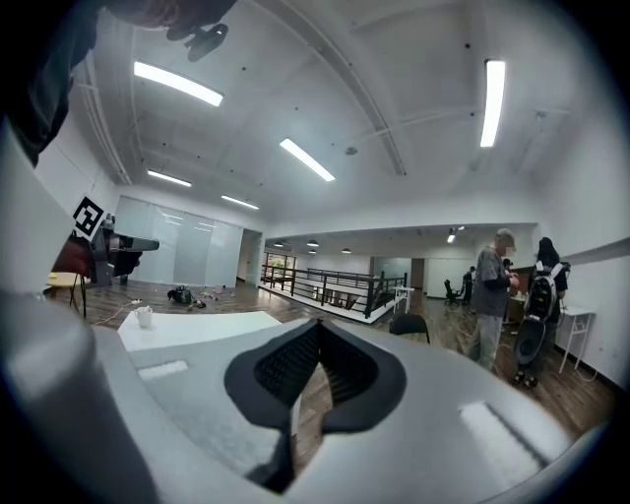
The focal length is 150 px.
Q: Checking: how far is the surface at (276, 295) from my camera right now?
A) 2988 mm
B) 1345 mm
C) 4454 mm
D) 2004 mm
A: C)
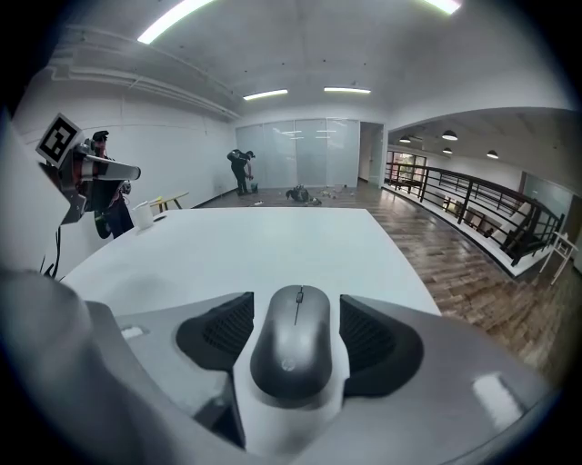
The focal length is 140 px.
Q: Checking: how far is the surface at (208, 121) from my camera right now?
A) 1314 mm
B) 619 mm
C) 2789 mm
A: C)
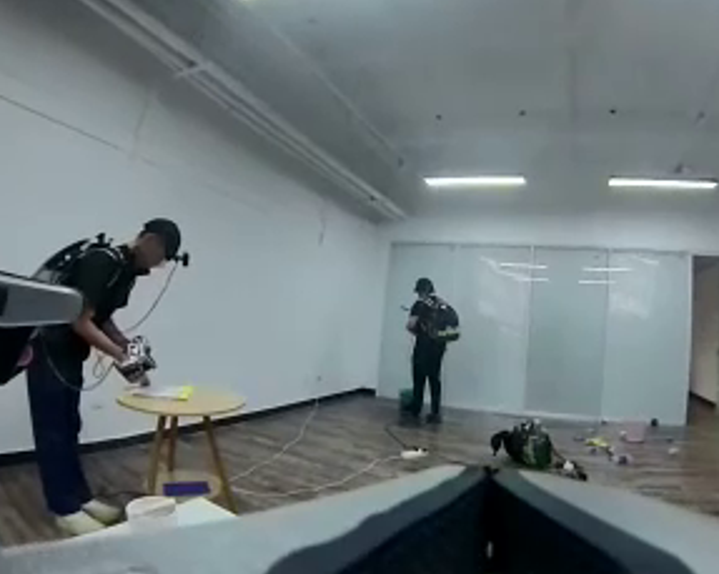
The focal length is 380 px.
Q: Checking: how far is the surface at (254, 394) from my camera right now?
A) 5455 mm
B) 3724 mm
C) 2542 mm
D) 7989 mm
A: B)
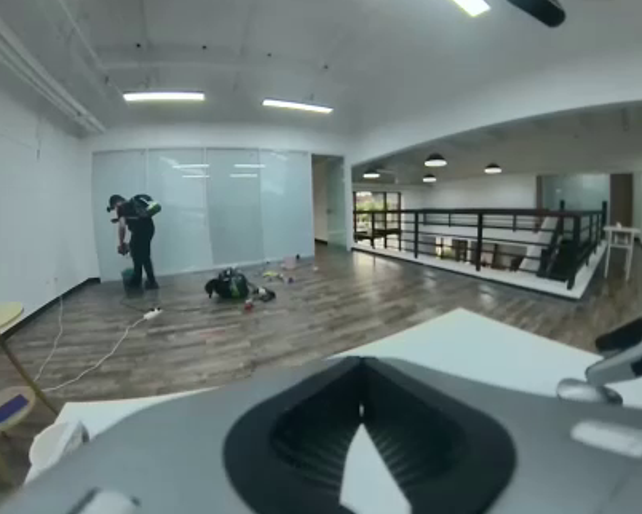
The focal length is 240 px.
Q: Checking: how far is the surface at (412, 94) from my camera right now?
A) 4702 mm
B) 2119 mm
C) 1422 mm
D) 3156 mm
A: D)
